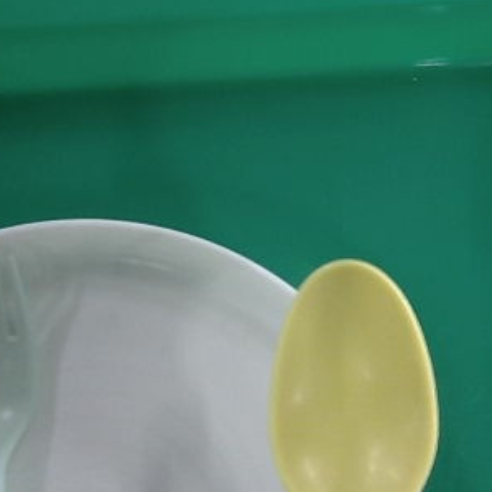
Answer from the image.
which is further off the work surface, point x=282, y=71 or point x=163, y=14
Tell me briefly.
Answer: Point x=163, y=14 is higher.
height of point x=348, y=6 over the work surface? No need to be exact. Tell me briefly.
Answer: Its height is 3 centimetres.
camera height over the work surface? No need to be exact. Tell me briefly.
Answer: The camera is at 23 centimetres.
